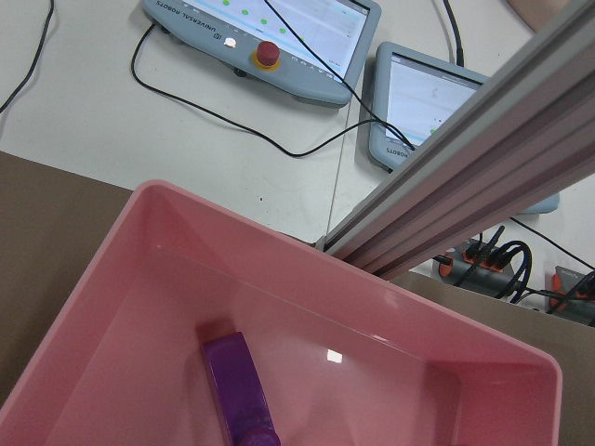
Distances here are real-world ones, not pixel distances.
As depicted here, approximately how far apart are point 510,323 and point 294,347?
0.230 m

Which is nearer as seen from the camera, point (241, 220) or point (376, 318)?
point (241, 220)

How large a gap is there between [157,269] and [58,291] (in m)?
0.073

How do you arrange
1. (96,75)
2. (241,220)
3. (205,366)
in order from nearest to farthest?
(241,220) < (205,366) < (96,75)

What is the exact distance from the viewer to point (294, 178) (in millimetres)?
552

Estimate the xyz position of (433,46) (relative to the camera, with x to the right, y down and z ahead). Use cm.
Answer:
(22.8, -30.1, 72.7)

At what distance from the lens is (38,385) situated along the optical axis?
0.235 m

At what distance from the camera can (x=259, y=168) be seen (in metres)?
0.543

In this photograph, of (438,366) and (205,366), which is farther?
(438,366)

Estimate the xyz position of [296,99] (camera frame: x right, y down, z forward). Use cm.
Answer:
(-0.3, -17.4, 59.9)

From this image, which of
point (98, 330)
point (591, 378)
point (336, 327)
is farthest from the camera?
point (591, 378)

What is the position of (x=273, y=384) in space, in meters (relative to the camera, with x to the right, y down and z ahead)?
(-0.019, 0.127, 0.347)

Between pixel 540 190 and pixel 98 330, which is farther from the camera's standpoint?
pixel 98 330

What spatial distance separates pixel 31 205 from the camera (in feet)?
1.129

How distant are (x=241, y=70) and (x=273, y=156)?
0.128m

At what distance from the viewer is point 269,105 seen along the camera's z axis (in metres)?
0.583

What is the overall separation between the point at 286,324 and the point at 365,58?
427 mm

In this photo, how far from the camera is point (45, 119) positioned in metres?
0.486

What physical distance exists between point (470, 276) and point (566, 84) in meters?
0.413

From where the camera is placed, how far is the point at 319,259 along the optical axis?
0.960 ft

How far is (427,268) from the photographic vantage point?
0.558 meters

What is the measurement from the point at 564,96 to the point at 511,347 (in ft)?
0.688

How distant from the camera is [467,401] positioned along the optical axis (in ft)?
1.248
